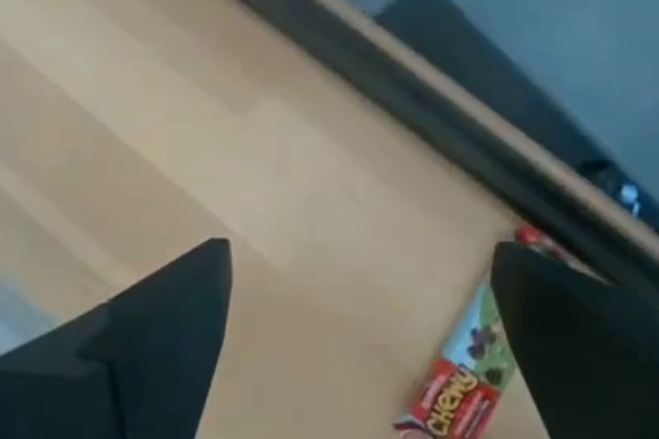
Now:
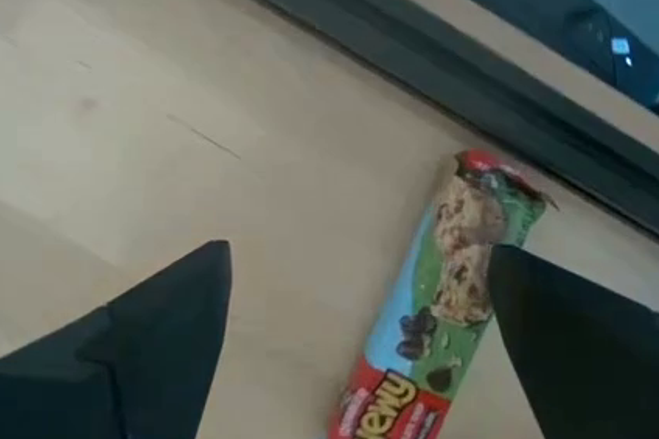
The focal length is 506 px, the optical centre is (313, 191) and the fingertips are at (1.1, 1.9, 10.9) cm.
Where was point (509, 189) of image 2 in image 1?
[545, 254]
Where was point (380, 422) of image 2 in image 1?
[450, 401]
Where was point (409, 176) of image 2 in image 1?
[480, 241]
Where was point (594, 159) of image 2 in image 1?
[602, 244]
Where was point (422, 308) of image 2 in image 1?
[486, 325]
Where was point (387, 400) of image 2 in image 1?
[457, 386]
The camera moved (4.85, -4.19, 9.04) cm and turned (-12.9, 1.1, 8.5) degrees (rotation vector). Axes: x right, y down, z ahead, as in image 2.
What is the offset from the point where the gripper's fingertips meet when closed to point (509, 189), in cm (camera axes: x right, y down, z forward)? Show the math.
In image 1: (545, 254)
Lens distortion: small
Corrected for the turn = (545, 254) rotated by (12.9, -1.1, -8.5) degrees = (533, 106)
Parallax in y = 106 - 189 = -83 px
Pixels from centre = 106 - 191 = -85 px
Depth = (focal length * move down - pixels from centre * move ahead) / parallax = (506 * (-4.19) - (-85) * 9.04) / (-83) = (-2120.14 - (-768.4)) / (-83) = -1351.74 / (-83) = 16.3 cm
Right of the camera = (x - centre x) * depth / focal length = (509 - 313) * 16.3 / 506 = 6.3 cm
Down from the camera = (y - centre y) * depth / focal length = (189 - 191) * 16.3 / 506 = -0.1 cm
From the fingertips = (right, down, depth) - fingertips = (6.3, -0.1, 16.3) - (1.1, 1.9, 10.9) = (5.2, -2.0, 5.4) cm
If I closed now, would that point be between the fingertips? no
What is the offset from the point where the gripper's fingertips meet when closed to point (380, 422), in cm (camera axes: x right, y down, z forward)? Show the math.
In image 1: (450, 401)
Lens distortion: small
Corrected for the turn = (450, 401) rotated by (12.9, -1.1, -8.5) degrees = (451, 257)
Parallax in y = 257 - 422 = -165 px
Pixels from centre = 257 - 191 = 66 px
Depth = (focal length * move down - pixels from centre * move ahead) / parallax = (506 * (-4.19) - 66 * 9.04) / (-165) = (-2120.14 - 596.64) / (-165) = -2716.78 / (-165) = 16.5 cm
Right of the camera = (x - centre x) * depth / focal length = (380 - 313) * 16.5 / 506 = 2.2 cm
Down from the camera = (y - centre y) * depth / focal length = (422 - 191) * 16.5 / 506 = 7.5 cm
From the fingertips = (right, down, depth) - fingertips = (2.2, 7.5, 16.5) - (1.1, 1.9, 10.9) = (1.1, 5.6, 5.6) cm
If I closed now, would that point be between the fingertips? no
